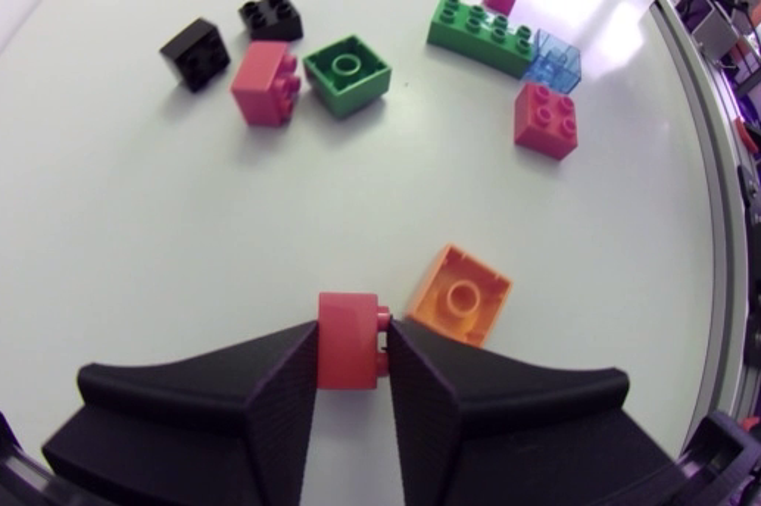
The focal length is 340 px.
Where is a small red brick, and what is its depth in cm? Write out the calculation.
Location: (348, 331)
Edge pixels: (351, 389), (354, 293)
Span in the image = sqrt((354 - 351)^2 + (389 - 293)^2) = 96 px
Real span: about 3.6 cm
Depth = focal length * real span / span in the image = 340 * 3.6 / 96 = 12.8 cm
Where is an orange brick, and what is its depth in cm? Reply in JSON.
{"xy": [458, 296], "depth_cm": 12.4}
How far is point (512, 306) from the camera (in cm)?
13.9
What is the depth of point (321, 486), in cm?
12.0
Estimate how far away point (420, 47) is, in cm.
17.4
